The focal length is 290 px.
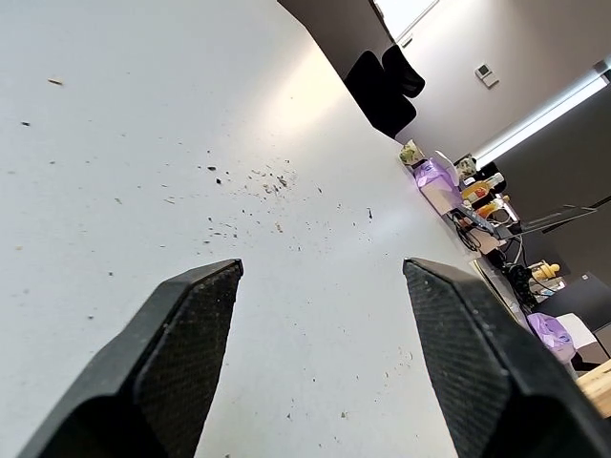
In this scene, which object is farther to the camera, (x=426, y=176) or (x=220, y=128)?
(x=426, y=176)

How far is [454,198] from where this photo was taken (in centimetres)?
65.9

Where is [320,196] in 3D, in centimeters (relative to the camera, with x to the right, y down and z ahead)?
(0.4, -4.1, 23.2)

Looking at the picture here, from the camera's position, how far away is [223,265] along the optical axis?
90 millimetres

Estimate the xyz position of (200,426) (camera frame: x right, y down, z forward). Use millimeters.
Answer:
(-28, 43, 70)

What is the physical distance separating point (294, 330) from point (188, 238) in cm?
6.2

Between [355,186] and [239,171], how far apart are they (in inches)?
6.73

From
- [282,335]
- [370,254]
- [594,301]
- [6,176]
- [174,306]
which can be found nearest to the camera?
[174,306]

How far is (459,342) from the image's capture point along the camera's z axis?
6.4 cm

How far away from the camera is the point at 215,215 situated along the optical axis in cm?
13.7

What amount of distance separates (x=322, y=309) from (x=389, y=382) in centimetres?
5.8

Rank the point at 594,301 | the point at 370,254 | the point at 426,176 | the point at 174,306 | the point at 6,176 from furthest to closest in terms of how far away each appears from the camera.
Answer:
1. the point at 594,301
2. the point at 426,176
3. the point at 370,254
4. the point at 6,176
5. the point at 174,306

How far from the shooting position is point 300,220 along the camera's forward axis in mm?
189

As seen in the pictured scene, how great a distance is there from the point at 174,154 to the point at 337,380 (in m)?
0.133

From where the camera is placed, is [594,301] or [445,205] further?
[594,301]

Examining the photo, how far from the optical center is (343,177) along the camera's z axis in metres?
0.299

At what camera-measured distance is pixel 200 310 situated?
7.0 cm

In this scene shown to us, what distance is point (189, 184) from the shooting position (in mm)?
136

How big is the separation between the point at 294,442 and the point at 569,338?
98.4 centimetres

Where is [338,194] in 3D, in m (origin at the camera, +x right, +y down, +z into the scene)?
(0.021, -0.049, 0.264)

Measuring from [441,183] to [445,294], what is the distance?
64.6 cm

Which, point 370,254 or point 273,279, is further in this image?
point 370,254

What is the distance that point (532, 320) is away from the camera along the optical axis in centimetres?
86.2
